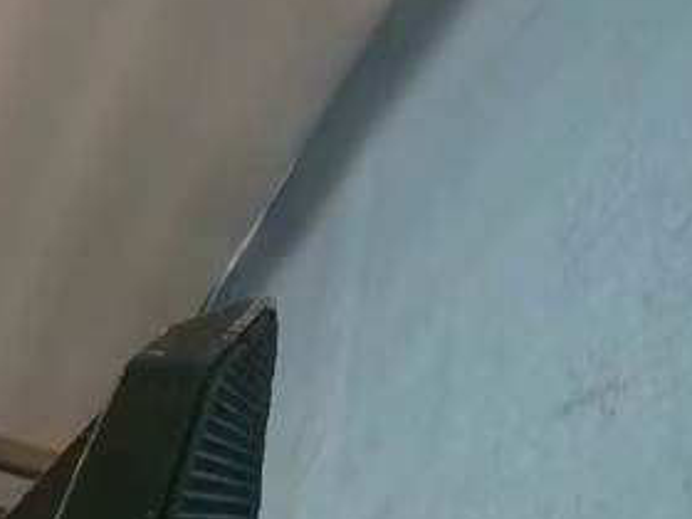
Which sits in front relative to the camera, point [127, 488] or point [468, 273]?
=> point [127, 488]
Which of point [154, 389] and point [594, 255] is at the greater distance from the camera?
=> point [594, 255]
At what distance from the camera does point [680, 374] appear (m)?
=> 0.222 m
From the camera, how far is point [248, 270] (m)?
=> 0.757 m
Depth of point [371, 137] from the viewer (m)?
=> 0.570 m
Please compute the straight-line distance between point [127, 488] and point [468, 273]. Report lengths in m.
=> 0.297 m
